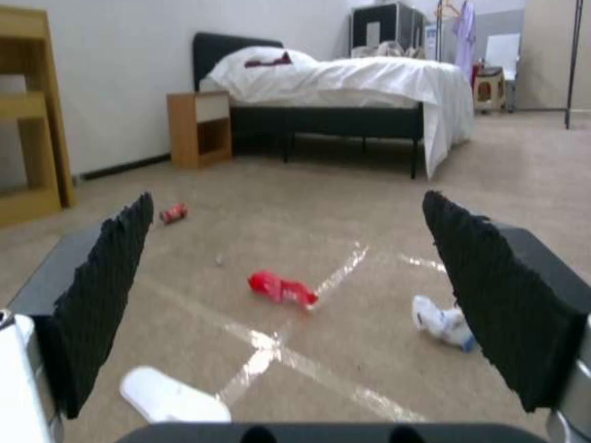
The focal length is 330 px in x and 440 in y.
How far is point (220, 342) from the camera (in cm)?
83.9
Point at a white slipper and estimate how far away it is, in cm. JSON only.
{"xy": [170, 394], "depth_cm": 69.3}
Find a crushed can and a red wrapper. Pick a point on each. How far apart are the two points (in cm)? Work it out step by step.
Crushed can: at (173, 213), depth ≈ 158.7 cm
Red wrapper: at (281, 288), depth ≈ 97.7 cm
Offset in the image plane ≈ 50.7 cm
Depth offset = 158.7 - 97.7 = 61.0 cm
Distance = sqrt(offset in the image plane^2 + depth offset^2) = sqrt(50.7^2 + 61.0^2) = 79.3 cm
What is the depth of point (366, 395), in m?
0.675
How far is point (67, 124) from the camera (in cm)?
226.0
